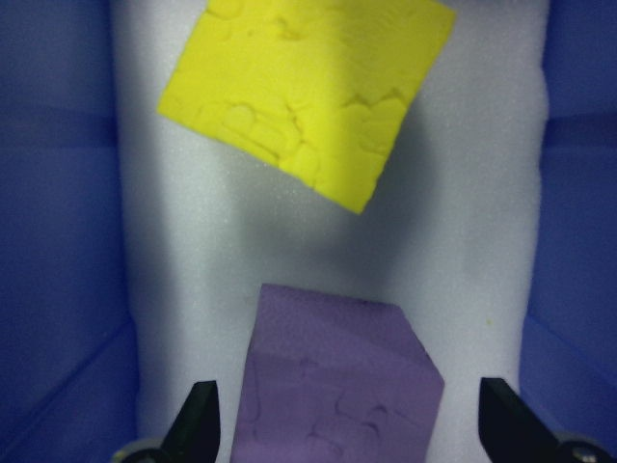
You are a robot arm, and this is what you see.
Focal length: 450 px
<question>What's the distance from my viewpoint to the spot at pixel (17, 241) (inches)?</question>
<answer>roughly 5.9in</answer>
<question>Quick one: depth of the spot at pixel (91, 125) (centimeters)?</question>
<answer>roughly 18.9cm</answer>
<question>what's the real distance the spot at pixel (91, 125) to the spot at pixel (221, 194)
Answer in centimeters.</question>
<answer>roughly 6.2cm</answer>
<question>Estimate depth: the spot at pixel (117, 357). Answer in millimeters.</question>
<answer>roughly 212mm</answer>
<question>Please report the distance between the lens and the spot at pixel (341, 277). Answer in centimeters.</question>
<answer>roughly 22.4cm</answer>
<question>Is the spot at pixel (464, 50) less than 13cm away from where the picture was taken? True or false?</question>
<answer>false</answer>
